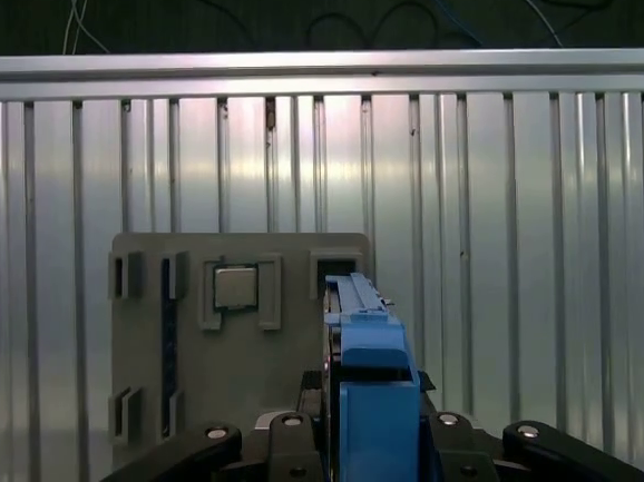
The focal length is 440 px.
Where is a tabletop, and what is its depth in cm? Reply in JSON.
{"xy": [537, 226], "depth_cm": 37.0}
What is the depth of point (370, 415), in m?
0.112
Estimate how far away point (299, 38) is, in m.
1.213
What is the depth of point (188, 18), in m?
1.214
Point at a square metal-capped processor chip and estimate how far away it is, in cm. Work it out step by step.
Pixel: (234, 284)
Opposite edges: (214, 287), (256, 287)
Size in pixels = 256 − 214 = 42 px
True size ≈ 3.3 cm
Depth = focal length × true size / size in pixels = 440 × 3.3 / 42 = 34.6 cm
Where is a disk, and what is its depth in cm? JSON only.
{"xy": [369, 371], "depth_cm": 11.7}
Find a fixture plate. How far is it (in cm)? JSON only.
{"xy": [230, 392], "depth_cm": 35.6}
